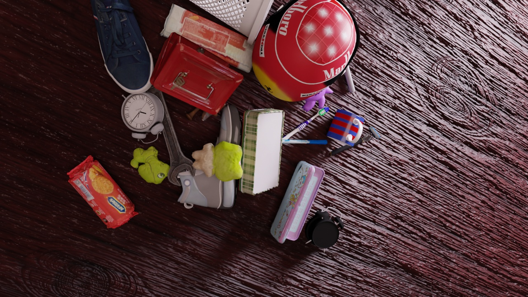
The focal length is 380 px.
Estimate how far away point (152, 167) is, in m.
0.893
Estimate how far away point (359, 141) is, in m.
1.023
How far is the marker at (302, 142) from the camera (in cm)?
99.4
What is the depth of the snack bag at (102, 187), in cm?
87.7
